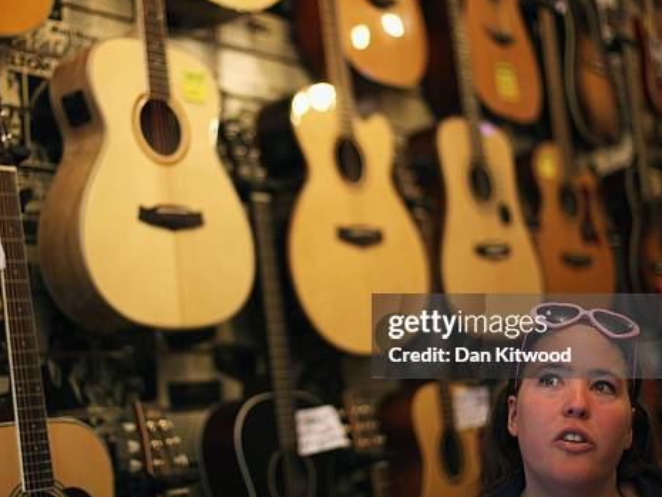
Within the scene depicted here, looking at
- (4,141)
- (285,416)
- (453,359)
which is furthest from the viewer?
(285,416)

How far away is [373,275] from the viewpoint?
232 centimetres

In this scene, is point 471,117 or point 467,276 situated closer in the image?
point 467,276

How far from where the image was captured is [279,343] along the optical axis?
2.31 m

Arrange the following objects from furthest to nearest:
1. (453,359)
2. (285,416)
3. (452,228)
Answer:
(452,228) > (285,416) > (453,359)

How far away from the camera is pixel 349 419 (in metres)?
2.39

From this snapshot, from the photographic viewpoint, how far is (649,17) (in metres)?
3.21

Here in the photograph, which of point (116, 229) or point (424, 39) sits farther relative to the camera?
point (424, 39)

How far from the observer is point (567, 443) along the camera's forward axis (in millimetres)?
1207

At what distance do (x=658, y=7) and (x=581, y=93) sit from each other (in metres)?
0.50

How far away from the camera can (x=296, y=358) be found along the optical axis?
252 cm

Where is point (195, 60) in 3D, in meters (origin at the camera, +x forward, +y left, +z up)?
(2.32, 0.28, 0.39)

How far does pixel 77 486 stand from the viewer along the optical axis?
184cm

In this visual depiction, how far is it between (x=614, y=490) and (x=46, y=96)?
1403 millimetres

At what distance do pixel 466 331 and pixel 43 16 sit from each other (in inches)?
47.0

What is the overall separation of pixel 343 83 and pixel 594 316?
148 cm

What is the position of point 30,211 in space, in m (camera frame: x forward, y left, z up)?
(2.17, 0.58, 0.07)

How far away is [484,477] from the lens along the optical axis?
1.37 m

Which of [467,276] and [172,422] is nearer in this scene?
[467,276]

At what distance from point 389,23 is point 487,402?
4.38 ft

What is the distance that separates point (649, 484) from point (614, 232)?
1969 mm

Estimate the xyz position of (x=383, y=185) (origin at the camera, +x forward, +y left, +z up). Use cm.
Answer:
(257, -12, 14)

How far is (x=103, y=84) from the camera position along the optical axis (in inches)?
82.1
